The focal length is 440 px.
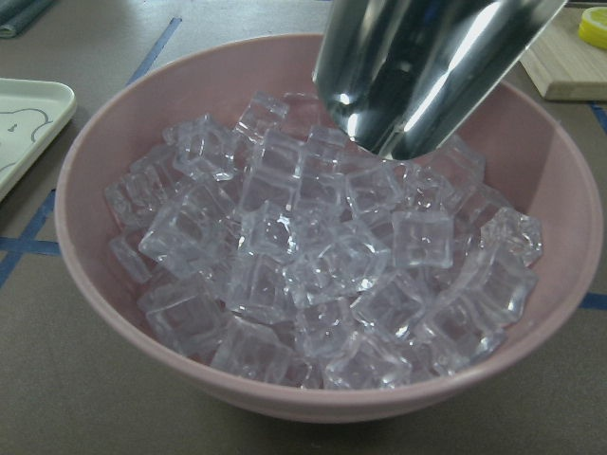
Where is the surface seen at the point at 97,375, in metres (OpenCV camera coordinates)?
(-0.099, 0.070, 0.210)

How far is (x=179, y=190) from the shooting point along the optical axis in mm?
200

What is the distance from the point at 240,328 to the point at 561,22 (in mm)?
469

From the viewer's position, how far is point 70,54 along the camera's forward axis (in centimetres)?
42.3

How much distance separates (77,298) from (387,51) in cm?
20.0

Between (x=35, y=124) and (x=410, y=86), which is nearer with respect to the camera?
(x=410, y=86)

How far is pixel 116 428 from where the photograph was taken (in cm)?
19.4

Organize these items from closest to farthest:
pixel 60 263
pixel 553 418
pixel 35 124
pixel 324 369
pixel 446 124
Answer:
pixel 324 369, pixel 446 124, pixel 553 418, pixel 60 263, pixel 35 124

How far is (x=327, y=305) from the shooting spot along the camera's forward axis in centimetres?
17.2

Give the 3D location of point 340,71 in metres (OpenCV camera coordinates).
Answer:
(0.014, -0.063, 0.175)

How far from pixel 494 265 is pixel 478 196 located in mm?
46

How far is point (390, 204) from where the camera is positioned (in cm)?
21.0

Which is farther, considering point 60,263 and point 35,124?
point 35,124

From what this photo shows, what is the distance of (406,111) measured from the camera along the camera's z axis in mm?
171

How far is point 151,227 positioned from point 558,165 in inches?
6.67

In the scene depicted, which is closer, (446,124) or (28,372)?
(446,124)

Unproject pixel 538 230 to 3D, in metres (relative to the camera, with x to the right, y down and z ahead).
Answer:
(0.097, 0.000, 0.182)

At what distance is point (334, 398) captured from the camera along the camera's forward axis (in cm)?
11.1

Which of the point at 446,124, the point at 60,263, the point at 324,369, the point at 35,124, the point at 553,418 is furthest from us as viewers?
the point at 35,124

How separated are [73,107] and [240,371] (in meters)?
0.292

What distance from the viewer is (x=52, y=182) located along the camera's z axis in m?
0.301

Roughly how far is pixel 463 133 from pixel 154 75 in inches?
6.24

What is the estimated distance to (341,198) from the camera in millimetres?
212
